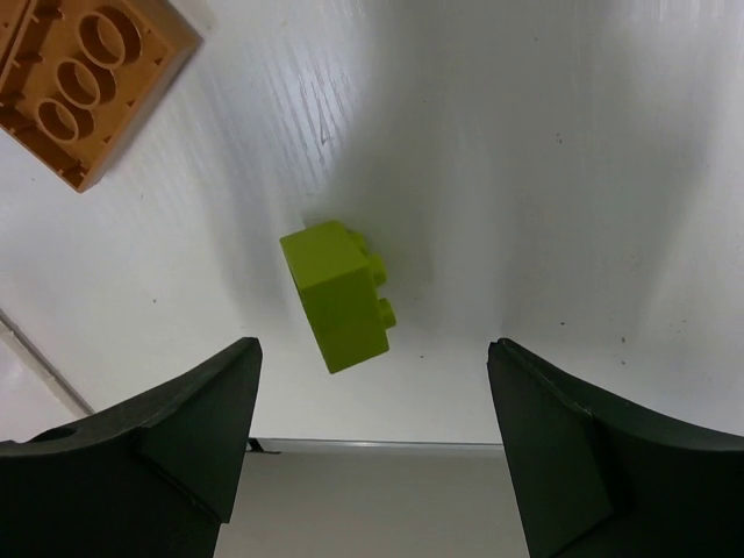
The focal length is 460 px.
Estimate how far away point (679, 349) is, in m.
0.14
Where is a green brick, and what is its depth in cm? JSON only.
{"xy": [338, 297], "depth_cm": 12.4}
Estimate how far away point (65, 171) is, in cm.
13.8
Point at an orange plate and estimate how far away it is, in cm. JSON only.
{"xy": [81, 81], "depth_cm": 12.4}
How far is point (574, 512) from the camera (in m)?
0.09
